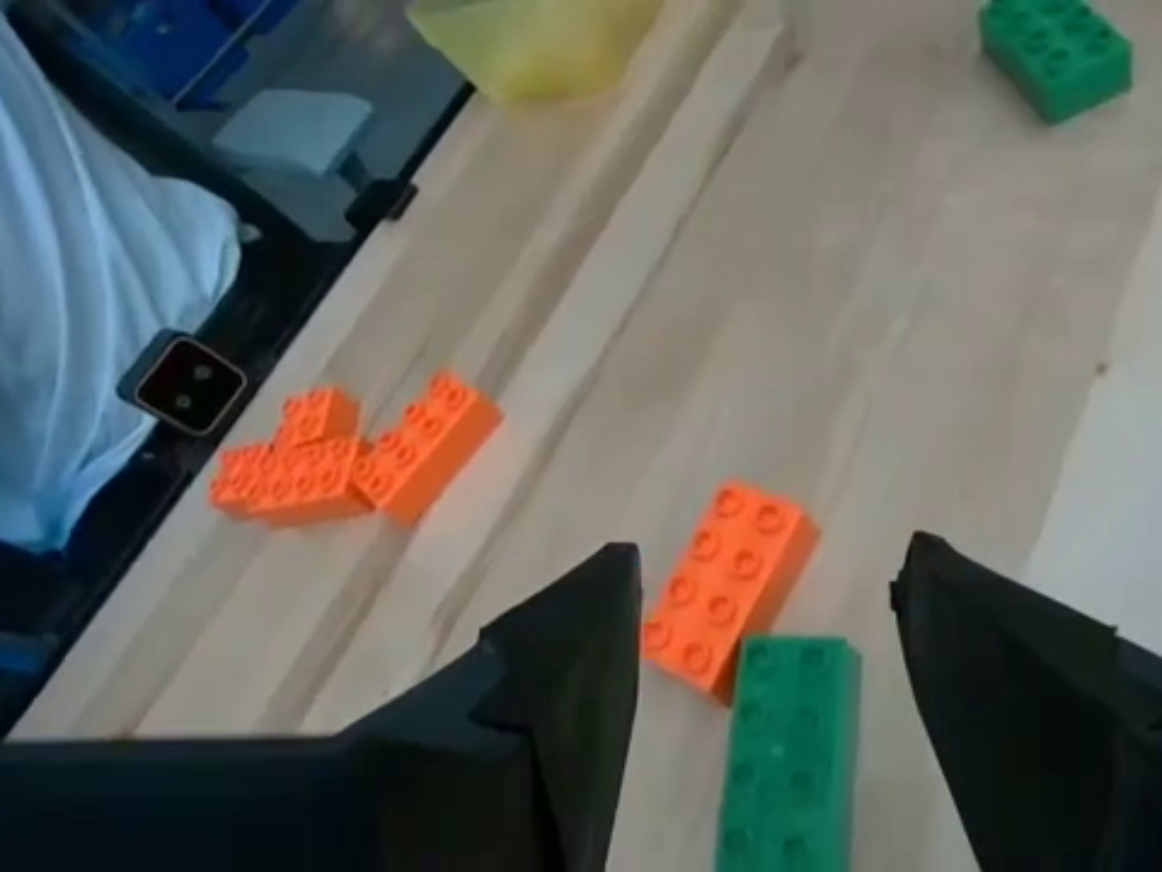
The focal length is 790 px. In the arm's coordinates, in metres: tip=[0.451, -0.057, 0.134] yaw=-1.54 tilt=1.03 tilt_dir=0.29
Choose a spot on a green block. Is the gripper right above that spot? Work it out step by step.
Green block: pixel (790, 730)
Spot straight below the gripper: (926, 775)
Gap right in the image: about -0.032 m
Gap up in the image: about 0.010 m
Image right, in the arm's axes = (cos(yaw), sin(yaw)) = (cos(-1.54), sin(-1.54)) = (0.031, -1.000)
Image up, in the arm's axes = (-sin(yaw), cos(yaw)) = (1.000, 0.031)
Move = gap right * image right + gap up * image up = -0.032 * (0.031, -1.000) + 0.010 * (1.000, 0.031) = (0.009, 0.032) m
Target = tip + move = (0.451, -0.057) + (0.009, 0.032) = (0.460, -0.025) m
Length of the move = sqrt(0.009^2 + 0.032^2) = 0.033 m
Lined up (within 0.02 m)? 0.033 >= 0.02, so no
